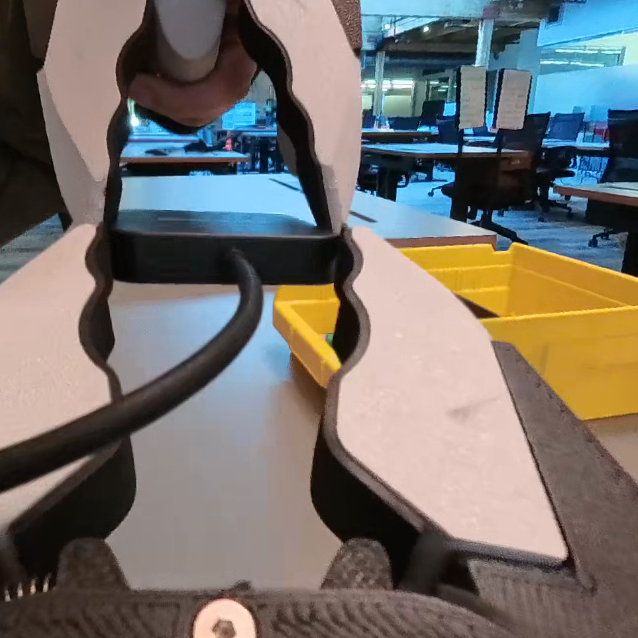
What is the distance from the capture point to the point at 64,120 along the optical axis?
132 millimetres

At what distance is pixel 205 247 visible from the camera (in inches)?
5.06

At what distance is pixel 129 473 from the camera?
0.248 ft

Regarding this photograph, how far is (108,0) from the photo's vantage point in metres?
0.141

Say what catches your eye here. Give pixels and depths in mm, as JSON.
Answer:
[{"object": "yellow bin", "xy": [552, 334], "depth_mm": 435}, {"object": "switch", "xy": [221, 256], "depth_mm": 130}, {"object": "grey table", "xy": [207, 487], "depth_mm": 362}]

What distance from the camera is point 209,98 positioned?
214 millimetres

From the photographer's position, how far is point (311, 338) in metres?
0.483

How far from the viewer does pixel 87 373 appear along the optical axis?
7.9 cm

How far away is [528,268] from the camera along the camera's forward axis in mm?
644
